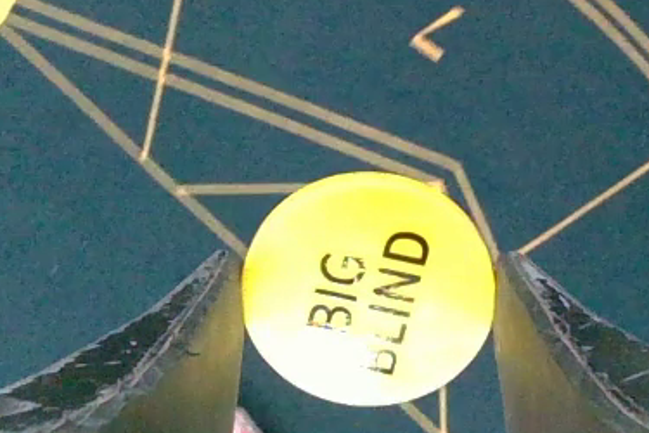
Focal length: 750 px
Operator: Can the hand, opened 7.3 centimeters, get around the token located at (369, 265)? (Y/N)
Robot: Y.
Operator: Estimate how far from the lens the token located at (369, 265) is. Answer in centimetres. Number only.
Robot: 14.7
